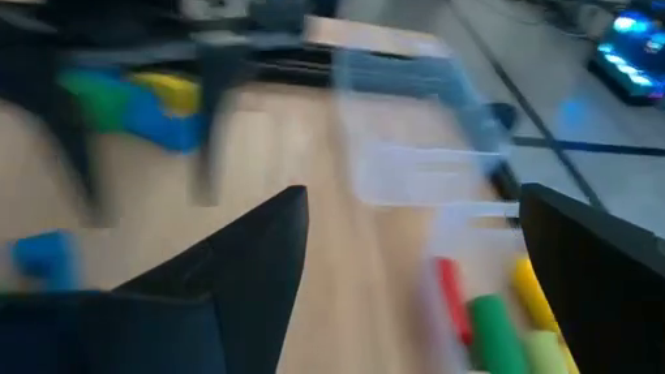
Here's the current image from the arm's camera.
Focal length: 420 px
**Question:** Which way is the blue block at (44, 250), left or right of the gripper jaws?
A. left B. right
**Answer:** A.

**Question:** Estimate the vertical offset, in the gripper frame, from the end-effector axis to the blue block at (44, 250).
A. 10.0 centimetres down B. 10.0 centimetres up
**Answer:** A.

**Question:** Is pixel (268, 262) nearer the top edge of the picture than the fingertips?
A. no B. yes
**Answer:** A.

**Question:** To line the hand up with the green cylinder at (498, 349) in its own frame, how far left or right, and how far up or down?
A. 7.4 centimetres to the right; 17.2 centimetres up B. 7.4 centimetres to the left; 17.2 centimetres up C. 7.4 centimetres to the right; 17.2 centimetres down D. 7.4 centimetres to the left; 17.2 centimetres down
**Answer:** C.

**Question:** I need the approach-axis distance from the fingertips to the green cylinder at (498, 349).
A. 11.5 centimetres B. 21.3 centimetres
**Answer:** A.

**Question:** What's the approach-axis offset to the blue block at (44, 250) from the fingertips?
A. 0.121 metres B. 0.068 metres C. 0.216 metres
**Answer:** A.

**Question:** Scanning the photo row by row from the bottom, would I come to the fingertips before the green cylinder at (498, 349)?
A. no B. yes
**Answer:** A.

